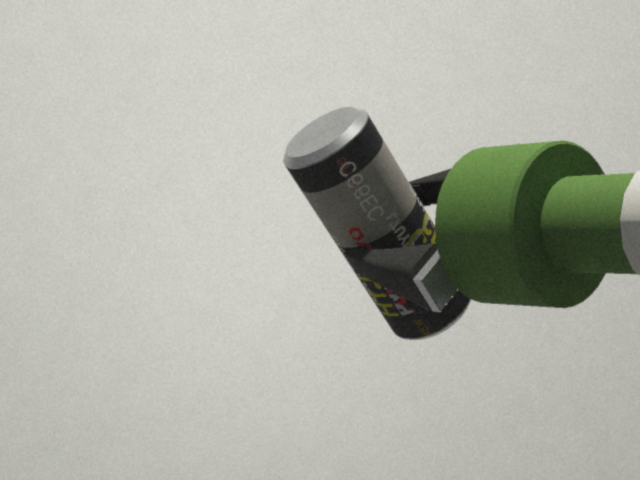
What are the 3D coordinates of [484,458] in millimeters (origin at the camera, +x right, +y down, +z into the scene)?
(235, 313, 1576)

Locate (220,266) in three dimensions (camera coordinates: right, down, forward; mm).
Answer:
(-155, 41, 1716)

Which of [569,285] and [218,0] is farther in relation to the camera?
[218,0]

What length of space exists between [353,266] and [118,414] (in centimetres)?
106.3

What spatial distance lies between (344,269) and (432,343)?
181 millimetres

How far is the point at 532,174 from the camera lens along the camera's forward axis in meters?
0.505

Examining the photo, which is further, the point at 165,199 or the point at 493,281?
the point at 165,199

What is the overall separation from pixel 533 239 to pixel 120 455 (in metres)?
1.165

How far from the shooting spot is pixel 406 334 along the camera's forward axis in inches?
24.90

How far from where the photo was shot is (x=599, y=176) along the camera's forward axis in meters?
0.498

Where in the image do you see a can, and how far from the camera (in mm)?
[367,207], 588 mm

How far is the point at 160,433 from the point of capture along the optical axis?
1581 millimetres

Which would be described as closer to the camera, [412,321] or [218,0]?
[412,321]

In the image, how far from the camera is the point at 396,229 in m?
0.597

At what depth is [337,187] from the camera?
0.582 meters

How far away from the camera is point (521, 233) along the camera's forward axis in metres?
0.500

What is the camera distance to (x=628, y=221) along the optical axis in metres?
0.464

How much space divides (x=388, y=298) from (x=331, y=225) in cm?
5.5
